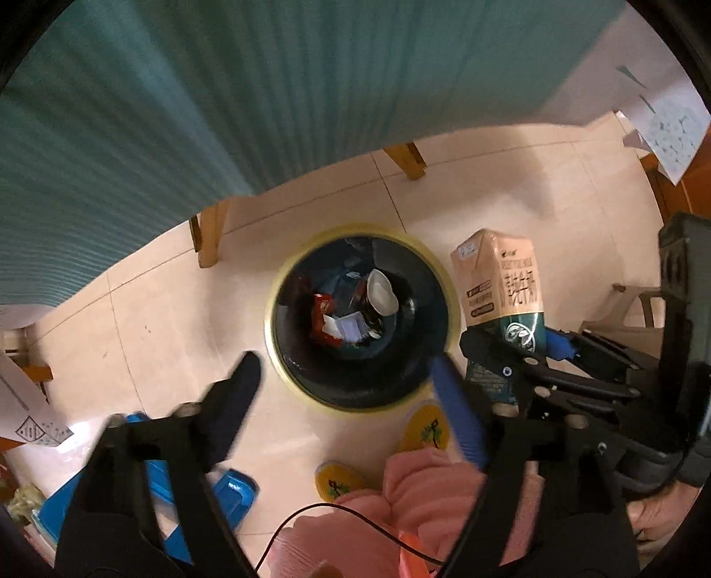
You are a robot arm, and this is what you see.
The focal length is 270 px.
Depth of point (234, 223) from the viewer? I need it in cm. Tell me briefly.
In camera coordinates, point (234, 223) has a depth of 59.3 cm.
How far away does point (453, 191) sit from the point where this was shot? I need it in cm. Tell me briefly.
Point (453, 191) appears at a camera distance of 62.0 cm.
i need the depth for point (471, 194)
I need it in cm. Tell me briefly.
The z-distance from the camera to point (471, 194) is 62.1 cm.
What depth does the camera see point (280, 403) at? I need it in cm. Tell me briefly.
Point (280, 403) is at a depth of 56.0 cm.
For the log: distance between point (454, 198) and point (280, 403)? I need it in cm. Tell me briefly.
The estimated distance from point (280, 403) to point (454, 198) is 63.5 cm.
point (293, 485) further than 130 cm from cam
No.
